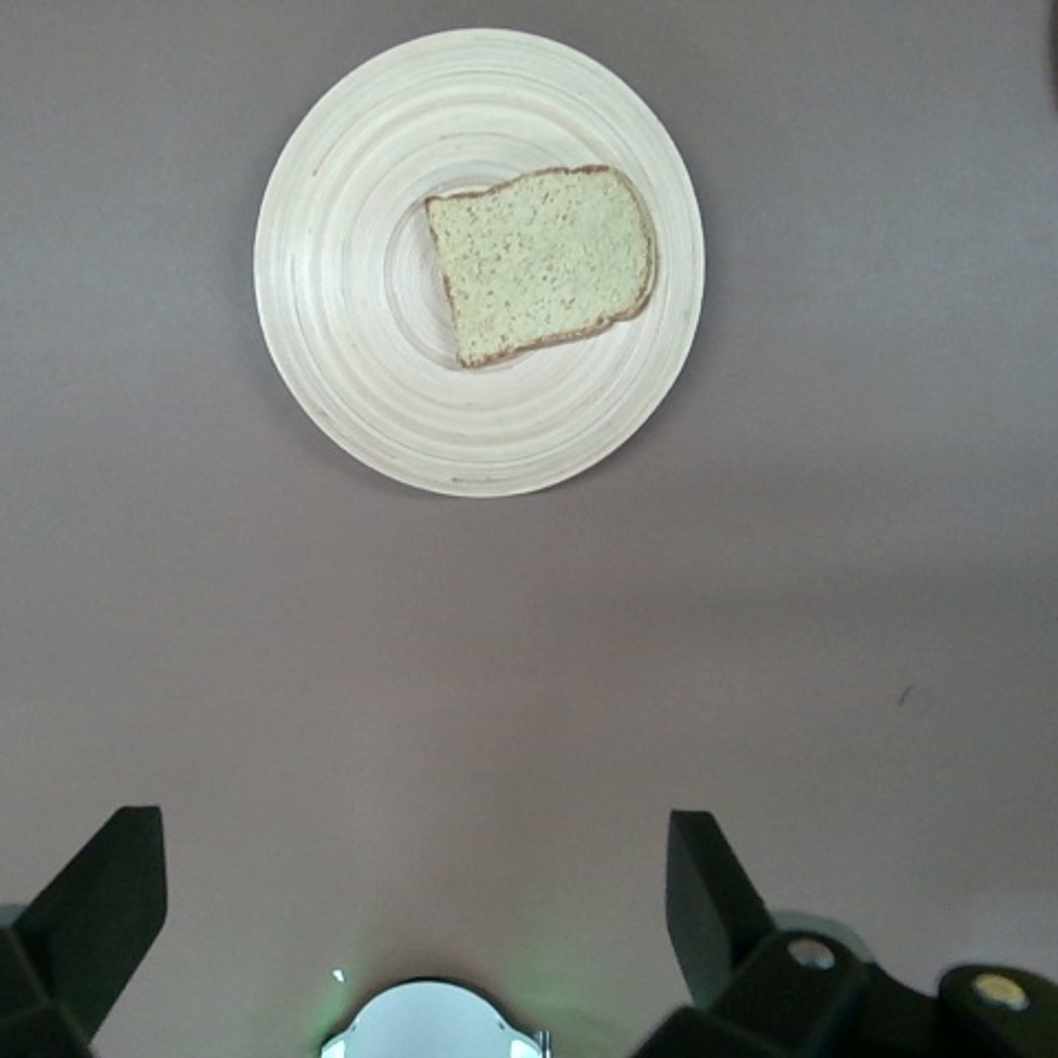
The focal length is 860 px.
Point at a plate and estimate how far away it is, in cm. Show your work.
Location: (342, 265)
Edge pixels: (318, 424), (641, 101)
Size in pixels = √((641 - 318)² + (424 - 101)²) = 457 px
Physical size ≈ 30.2 cm
Distance from the camera = focal length × physical size / size in pixels = 860 × 30.2 / 457 = 56.8 cm
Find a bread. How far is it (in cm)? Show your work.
Location: (538, 263)
Edge pixels: (438, 286), (652, 232)
Size in pixels = √((652 - 438)² + (286 - 232)²) = 221 px
Physical size ≈ 14.7 cm
Distance from the camera = focal length × physical size / size in pixels = 860 × 14.7 / 221 = 57.2 cm
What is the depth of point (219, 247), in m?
0.614
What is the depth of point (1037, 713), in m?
0.666
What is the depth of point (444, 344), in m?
0.612
